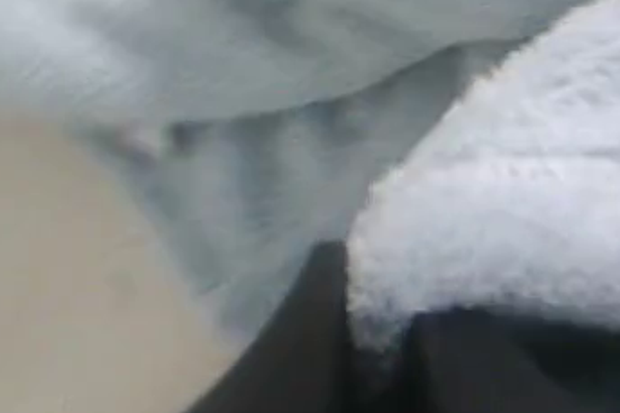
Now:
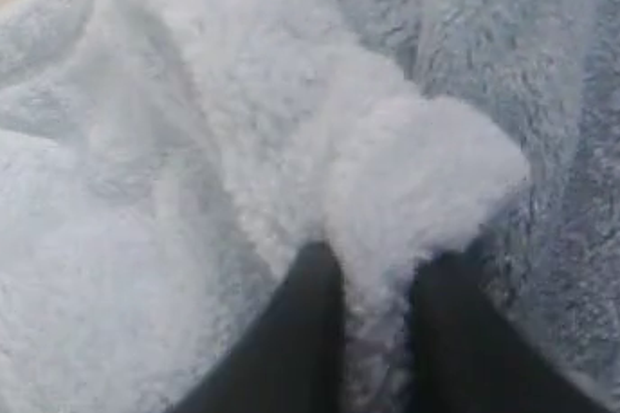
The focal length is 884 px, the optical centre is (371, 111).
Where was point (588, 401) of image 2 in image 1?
on the gripper
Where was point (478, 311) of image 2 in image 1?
on the gripper
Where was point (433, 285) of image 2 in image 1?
on the gripper
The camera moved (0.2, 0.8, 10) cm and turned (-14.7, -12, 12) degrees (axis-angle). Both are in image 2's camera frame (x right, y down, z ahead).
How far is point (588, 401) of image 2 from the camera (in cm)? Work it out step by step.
Match in image 1: it moves with the camera, so can't triangulate
Estimated depth ≈ 7.8 cm
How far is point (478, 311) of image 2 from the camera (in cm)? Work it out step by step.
Match in image 1: it moves with the camera, so can't triangulate
Estimated depth ≈ 9.5 cm
